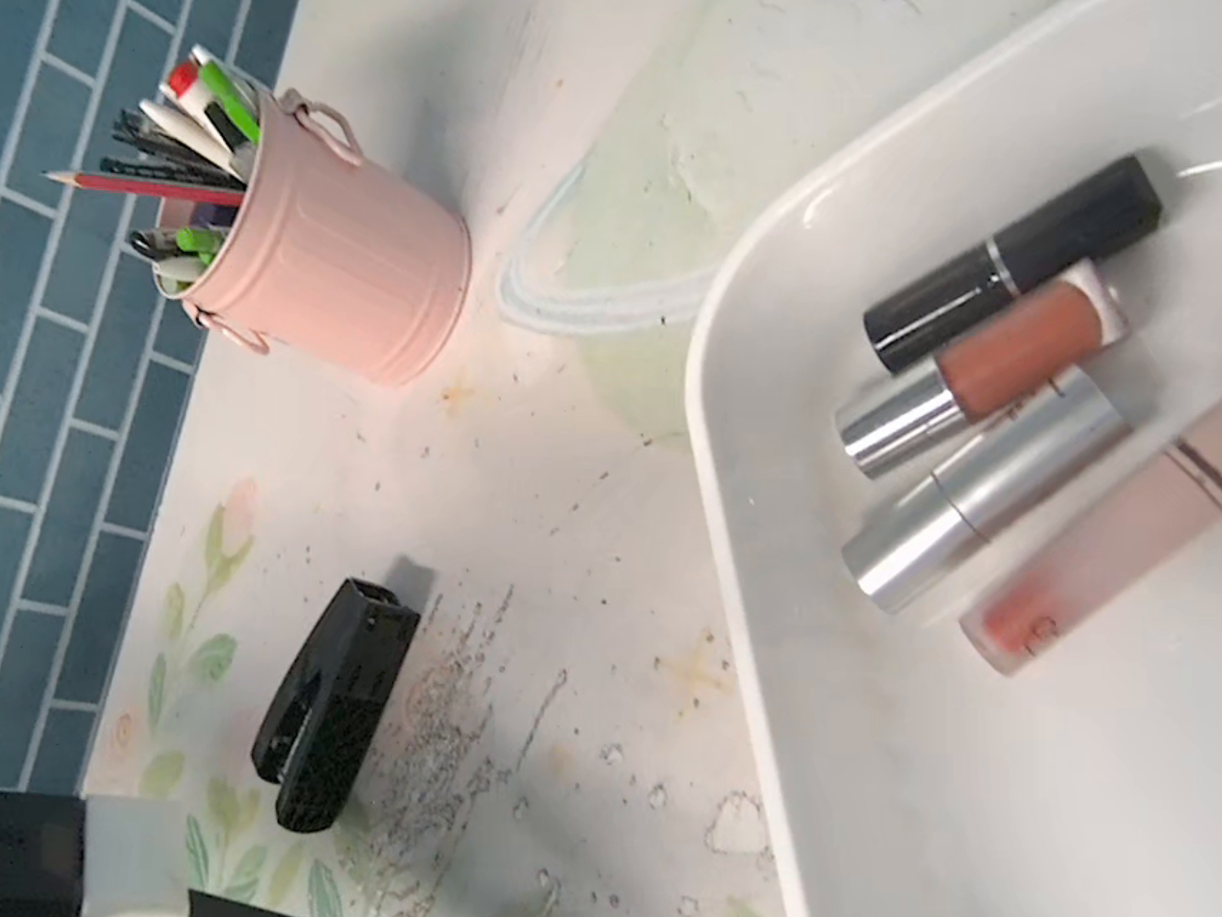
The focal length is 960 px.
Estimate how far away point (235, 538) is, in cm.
57.5
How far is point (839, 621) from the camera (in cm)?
28.4
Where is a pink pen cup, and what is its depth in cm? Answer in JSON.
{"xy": [339, 273], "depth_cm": 43.0}
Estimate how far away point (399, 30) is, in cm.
57.5
